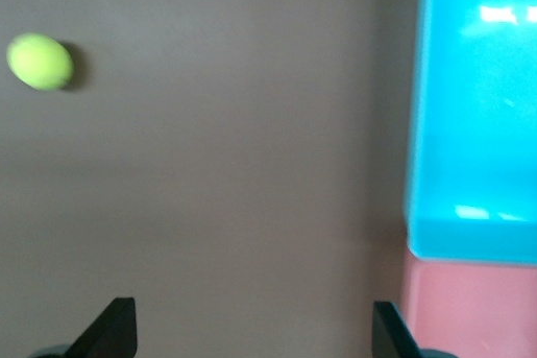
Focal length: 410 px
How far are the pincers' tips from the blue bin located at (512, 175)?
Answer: around 44.8 centimeters
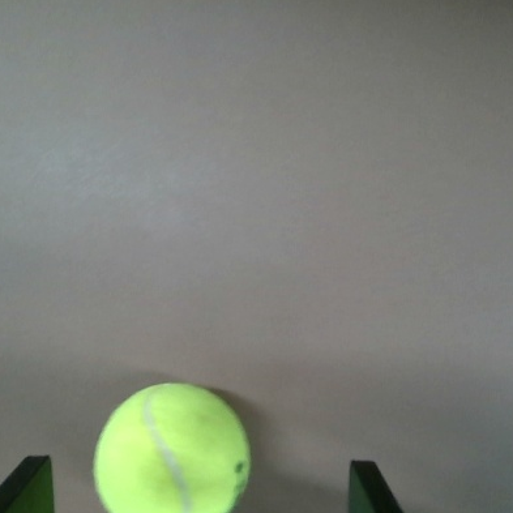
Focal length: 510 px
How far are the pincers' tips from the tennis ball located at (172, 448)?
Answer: around 3.3 centimeters
